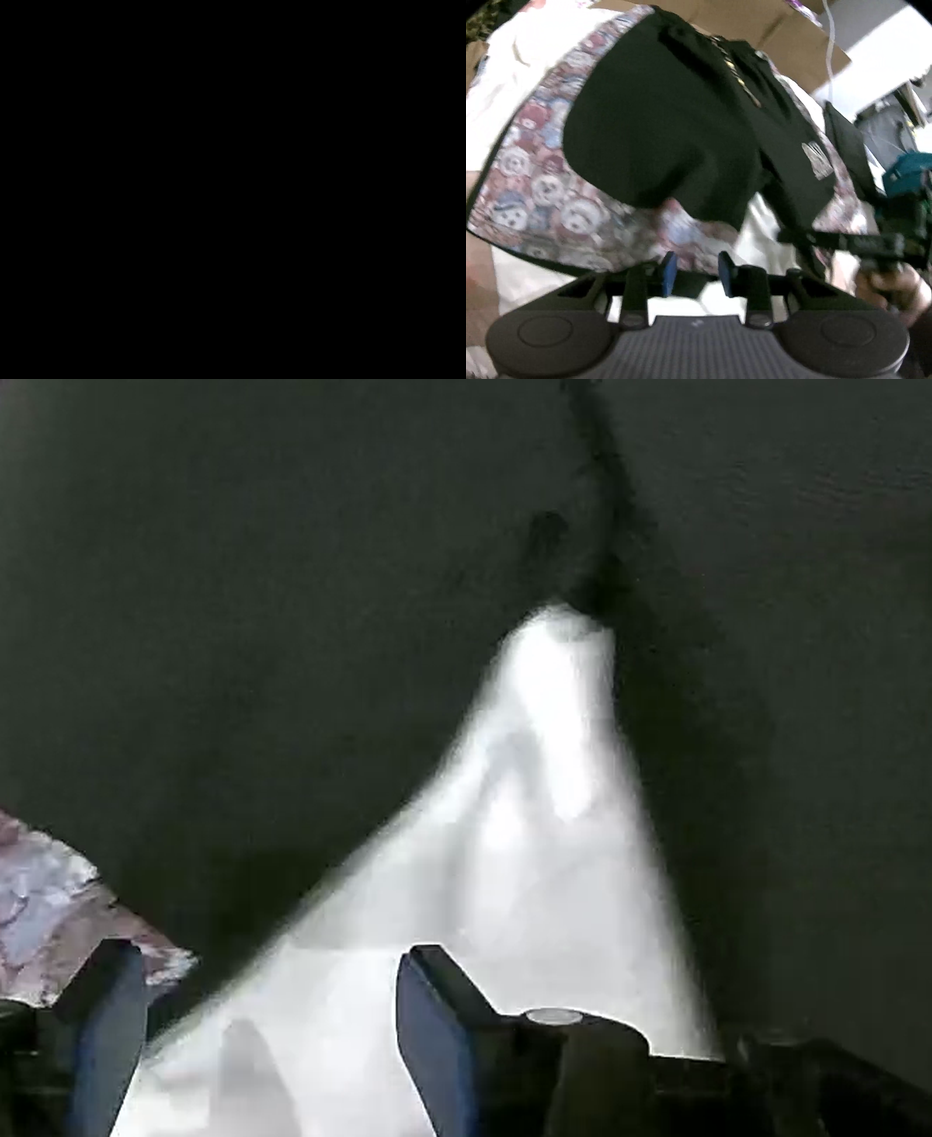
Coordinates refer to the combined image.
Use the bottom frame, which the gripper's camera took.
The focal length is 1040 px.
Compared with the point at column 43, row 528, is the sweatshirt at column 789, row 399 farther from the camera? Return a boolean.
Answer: False
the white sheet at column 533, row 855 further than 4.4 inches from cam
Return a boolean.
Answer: True
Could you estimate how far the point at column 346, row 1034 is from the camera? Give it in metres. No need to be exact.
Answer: 0.21 metres
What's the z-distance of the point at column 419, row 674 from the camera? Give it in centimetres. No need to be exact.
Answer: 22 centimetres
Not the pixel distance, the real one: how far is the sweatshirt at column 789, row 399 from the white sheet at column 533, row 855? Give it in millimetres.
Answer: 102 millimetres
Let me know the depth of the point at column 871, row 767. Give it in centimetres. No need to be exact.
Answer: 16 centimetres
